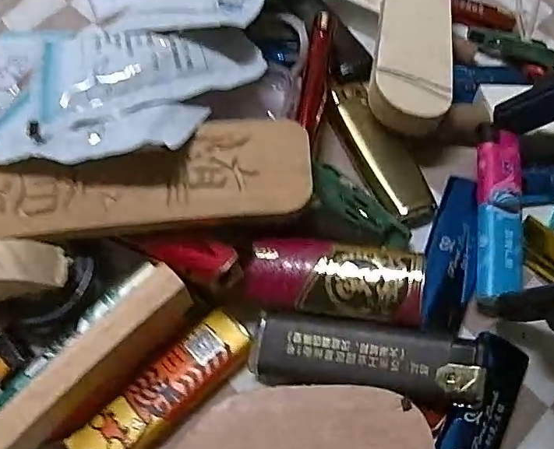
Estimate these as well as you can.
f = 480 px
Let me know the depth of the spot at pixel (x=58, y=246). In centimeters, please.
16.8 cm.
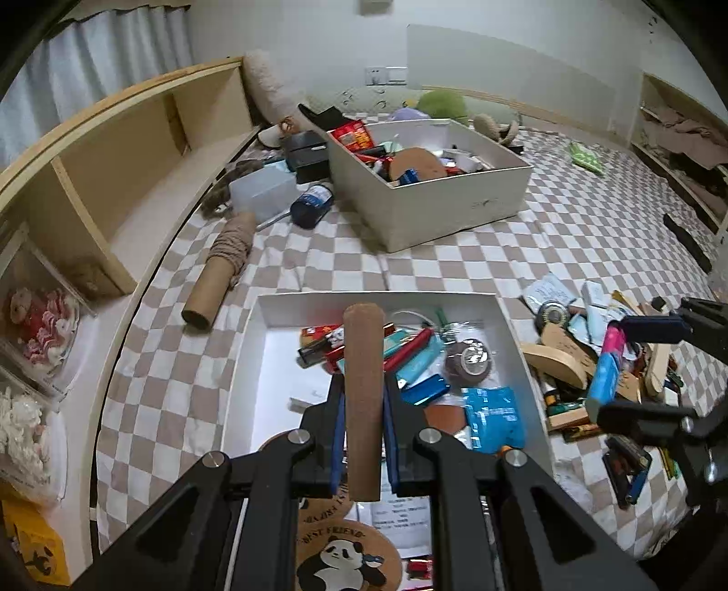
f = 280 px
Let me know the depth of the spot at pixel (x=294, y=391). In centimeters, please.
26.9 cm.
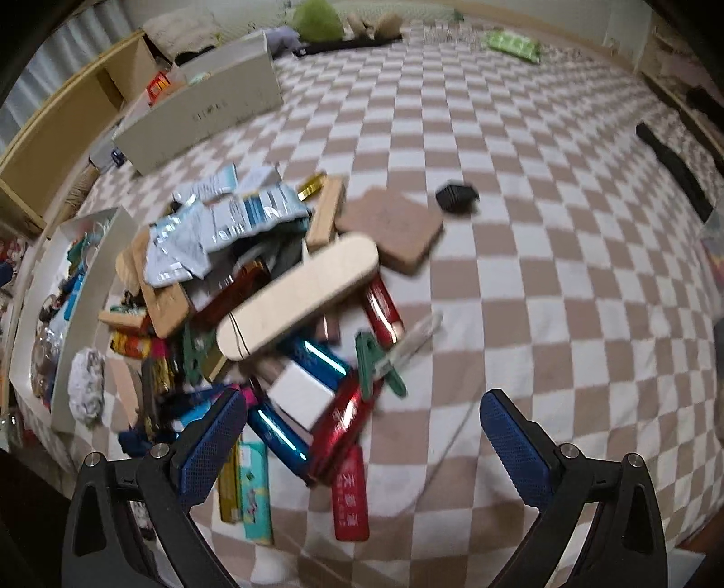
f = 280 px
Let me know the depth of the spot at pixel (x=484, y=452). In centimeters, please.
15.9 cm.
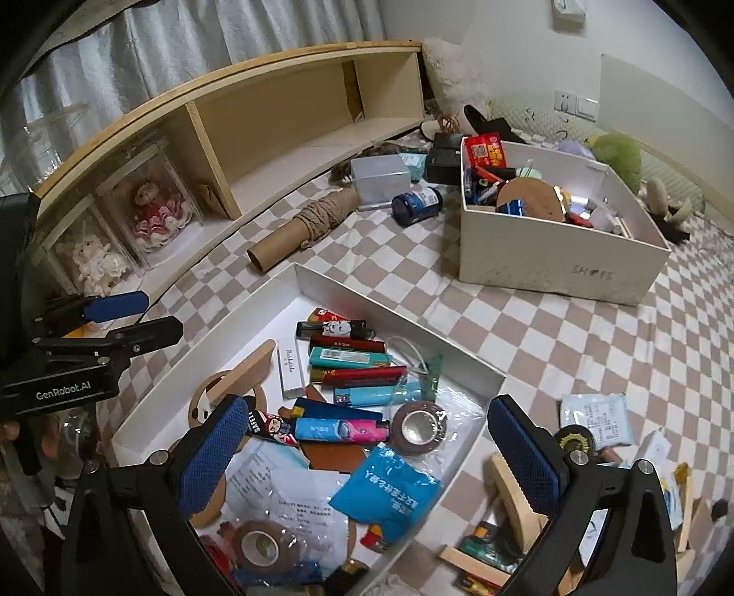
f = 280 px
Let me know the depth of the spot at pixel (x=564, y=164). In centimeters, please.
38.1 cm.
